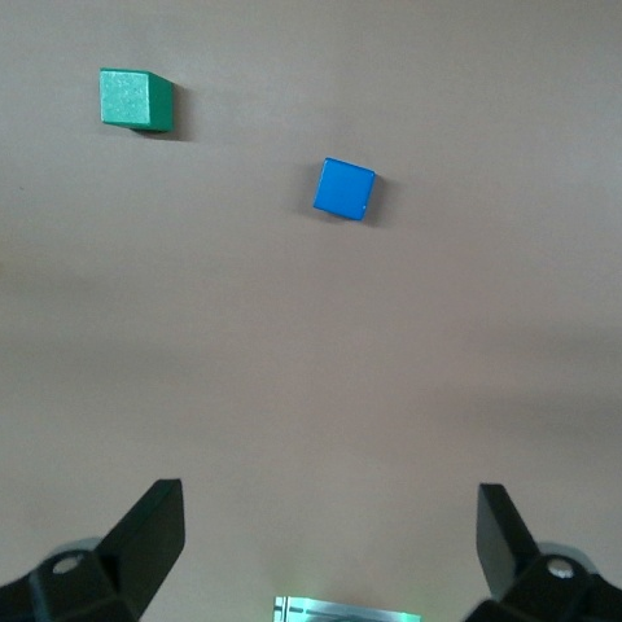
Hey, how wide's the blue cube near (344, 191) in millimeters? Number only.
49
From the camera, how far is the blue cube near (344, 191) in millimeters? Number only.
486
